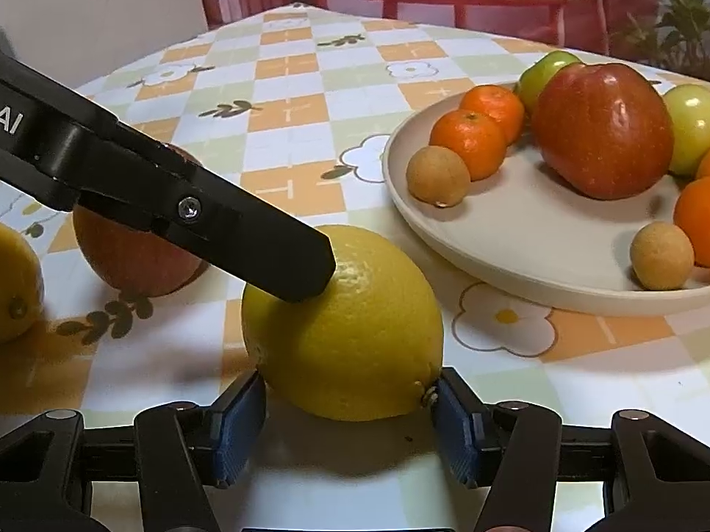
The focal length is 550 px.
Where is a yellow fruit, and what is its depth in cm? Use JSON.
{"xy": [355, 353], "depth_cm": 12.2}
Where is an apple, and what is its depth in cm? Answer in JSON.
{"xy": [600, 120], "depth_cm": 21.4}
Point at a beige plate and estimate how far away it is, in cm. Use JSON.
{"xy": [555, 246], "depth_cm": 21.8}
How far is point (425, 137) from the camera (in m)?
0.279
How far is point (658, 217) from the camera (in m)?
0.223
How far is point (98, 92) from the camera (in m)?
0.486
